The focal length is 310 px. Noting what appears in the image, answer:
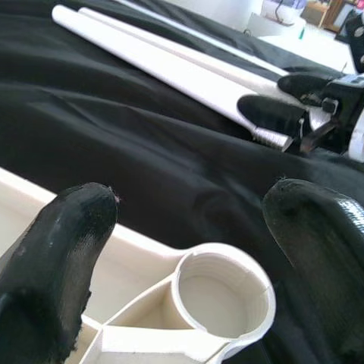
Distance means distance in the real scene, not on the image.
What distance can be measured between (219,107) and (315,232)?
276mm

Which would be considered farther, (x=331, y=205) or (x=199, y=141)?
(x=199, y=141)

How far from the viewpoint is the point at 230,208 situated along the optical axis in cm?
24.9

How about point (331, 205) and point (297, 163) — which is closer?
point (331, 205)

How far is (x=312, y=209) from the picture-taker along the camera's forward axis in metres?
0.077

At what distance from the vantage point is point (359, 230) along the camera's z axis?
2.59 inches

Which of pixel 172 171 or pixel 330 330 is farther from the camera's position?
pixel 172 171

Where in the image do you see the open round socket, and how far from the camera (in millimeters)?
(224, 291), 191 millimeters

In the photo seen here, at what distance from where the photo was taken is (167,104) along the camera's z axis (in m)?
0.346

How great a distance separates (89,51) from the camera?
1.334 feet

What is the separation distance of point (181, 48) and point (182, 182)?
0.690ft

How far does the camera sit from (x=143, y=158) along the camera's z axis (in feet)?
0.887

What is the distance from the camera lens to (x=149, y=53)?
1.244ft

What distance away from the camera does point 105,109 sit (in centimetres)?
31.2

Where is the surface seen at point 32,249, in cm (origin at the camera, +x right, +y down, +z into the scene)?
(-3.0, 1.4, 5.9)

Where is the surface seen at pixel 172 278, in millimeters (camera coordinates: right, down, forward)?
(-5, 51, 162)

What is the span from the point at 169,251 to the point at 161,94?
8.94 inches

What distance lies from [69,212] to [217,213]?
0.609ft
